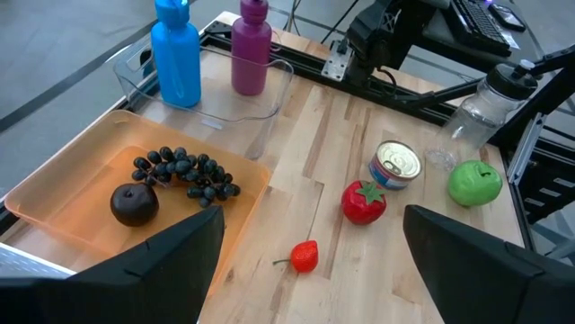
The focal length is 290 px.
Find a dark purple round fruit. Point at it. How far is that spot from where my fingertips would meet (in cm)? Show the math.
Where the fingertips would meet: at (316, 215), depth ≈ 11.0 cm
Dark purple round fruit: at (135, 205), depth ≈ 35.8 cm
Ahead = object depth − fingertip depth = 35.8 − 11.0 = 24.8 cm
Right of the fingertips ≈ -20.2 cm
Down from the fingertips ≈ 3.2 cm
Straight-line distance = √(ahead² + right² + down²) = √(24.8² + (-20.2)² + 3.2²) = 32.1 cm
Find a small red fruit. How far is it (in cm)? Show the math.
Location: (364, 203)
Opposite edges: (341, 202), (385, 202)
Size in the image = 385 − 341 = 44 px
Physical size ≈ 6.4 cm
Distance = focal length × physical size ÷ size in the image = 290 × 6.4 ÷ 44 = 42.2 cm
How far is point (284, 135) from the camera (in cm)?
55.4
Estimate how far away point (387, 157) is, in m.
0.513
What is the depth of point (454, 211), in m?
0.517
